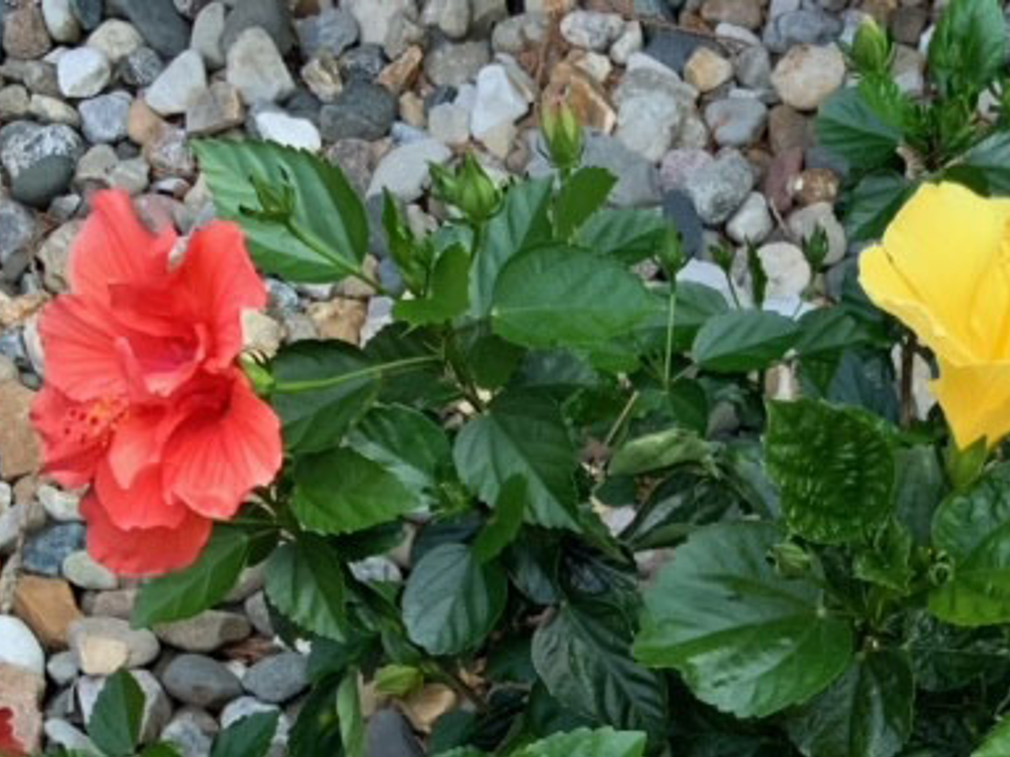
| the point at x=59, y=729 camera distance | 1497 mm. |
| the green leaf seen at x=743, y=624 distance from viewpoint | 1019 mm. |
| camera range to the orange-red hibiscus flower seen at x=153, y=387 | 965 mm. |
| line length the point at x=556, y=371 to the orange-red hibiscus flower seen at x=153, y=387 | 182 mm. |
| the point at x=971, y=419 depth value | 1005 mm. |
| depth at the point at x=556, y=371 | 1093 mm. |
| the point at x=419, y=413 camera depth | 1059 mm. |
